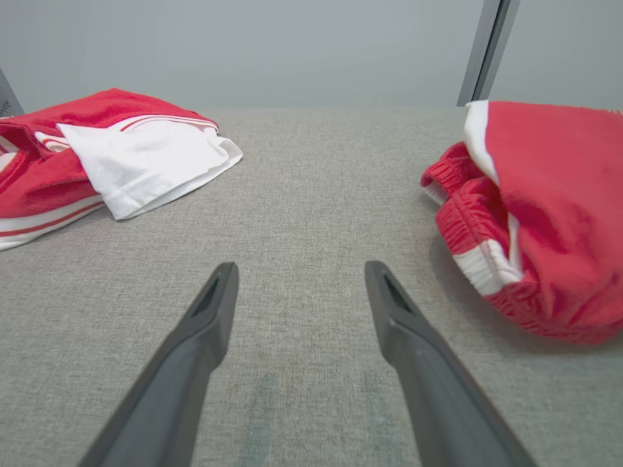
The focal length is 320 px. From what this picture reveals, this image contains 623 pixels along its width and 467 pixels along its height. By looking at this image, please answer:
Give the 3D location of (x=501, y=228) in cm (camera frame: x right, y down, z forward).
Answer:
(8.7, -0.2, 14.7)

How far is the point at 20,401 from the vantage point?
0.140 m

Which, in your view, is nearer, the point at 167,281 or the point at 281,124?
the point at 167,281

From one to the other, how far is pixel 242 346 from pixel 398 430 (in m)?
0.076

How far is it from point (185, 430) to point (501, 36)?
0.746 m

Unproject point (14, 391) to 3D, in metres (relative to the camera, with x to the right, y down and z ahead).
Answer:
(-0.138, 0.074, 0.143)

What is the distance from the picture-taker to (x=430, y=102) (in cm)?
64.7

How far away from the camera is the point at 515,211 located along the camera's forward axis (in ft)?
0.459

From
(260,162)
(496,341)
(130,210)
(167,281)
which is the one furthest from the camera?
(260,162)

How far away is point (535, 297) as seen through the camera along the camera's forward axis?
0.420ft

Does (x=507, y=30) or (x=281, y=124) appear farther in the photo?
(x=507, y=30)

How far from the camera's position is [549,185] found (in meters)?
0.143

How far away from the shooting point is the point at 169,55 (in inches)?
23.35

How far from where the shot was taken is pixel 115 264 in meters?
0.192

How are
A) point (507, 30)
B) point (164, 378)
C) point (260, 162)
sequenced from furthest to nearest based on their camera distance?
point (507, 30), point (260, 162), point (164, 378)

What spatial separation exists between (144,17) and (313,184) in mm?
553

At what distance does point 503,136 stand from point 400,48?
495 millimetres

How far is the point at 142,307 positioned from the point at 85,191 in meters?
0.100

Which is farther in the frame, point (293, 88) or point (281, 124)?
point (293, 88)

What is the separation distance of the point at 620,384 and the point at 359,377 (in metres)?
0.116

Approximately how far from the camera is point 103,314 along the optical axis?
0.168 meters

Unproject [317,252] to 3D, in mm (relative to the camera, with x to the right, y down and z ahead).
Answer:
(3, 12, 193)

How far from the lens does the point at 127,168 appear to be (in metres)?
0.213
